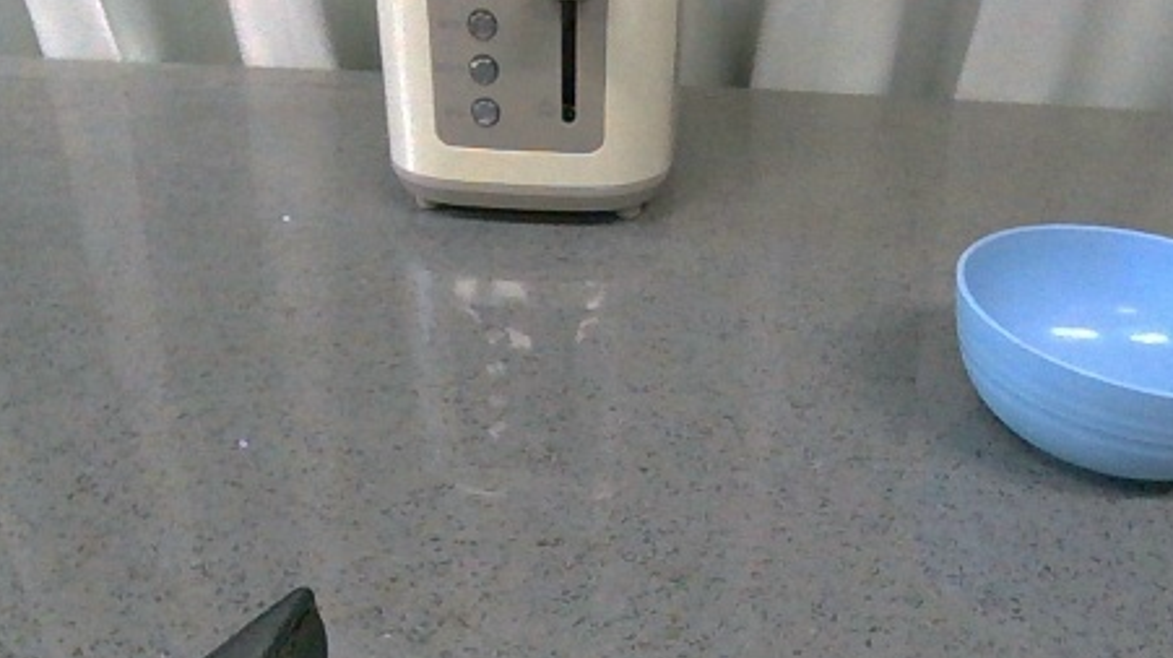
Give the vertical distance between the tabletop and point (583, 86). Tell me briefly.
It's 78 millimeters up.
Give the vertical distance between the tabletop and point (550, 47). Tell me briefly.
It's 96 millimeters up.
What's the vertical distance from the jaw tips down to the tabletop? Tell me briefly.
I'd estimate 147 millimeters.
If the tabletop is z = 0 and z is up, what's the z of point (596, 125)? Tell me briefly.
It's 59 millimeters up.
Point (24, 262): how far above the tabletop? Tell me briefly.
Its height is 0 millimeters.
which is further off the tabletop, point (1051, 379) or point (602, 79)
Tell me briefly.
Point (602, 79) is higher.
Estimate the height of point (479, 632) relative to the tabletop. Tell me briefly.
It's 0 millimeters up.
